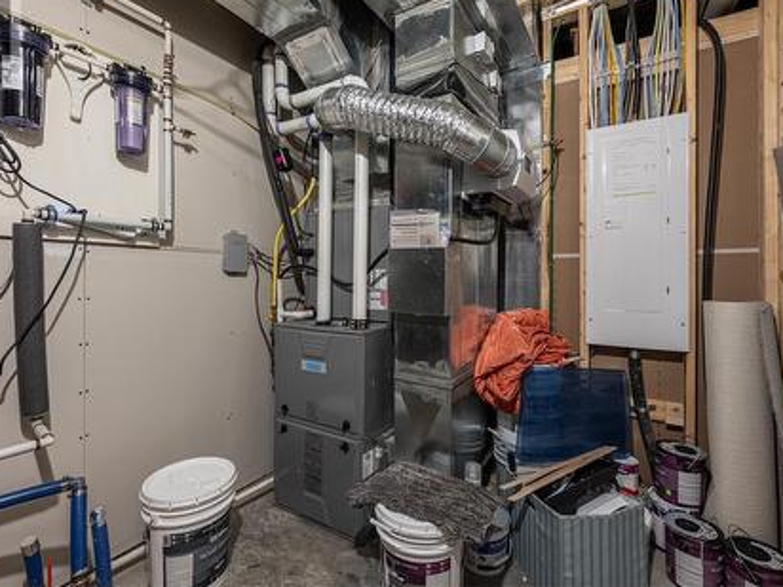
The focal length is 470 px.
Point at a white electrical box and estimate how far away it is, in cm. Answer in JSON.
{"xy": [639, 234], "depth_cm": 189.3}
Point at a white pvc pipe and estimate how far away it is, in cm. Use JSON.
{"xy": [168, 133], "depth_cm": 168.4}
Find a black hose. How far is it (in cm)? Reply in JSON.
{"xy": [711, 162], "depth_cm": 184.2}
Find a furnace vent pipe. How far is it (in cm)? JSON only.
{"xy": [420, 126], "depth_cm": 154.7}
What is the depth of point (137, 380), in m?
1.62
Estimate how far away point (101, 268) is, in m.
1.53
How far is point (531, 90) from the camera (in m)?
2.16
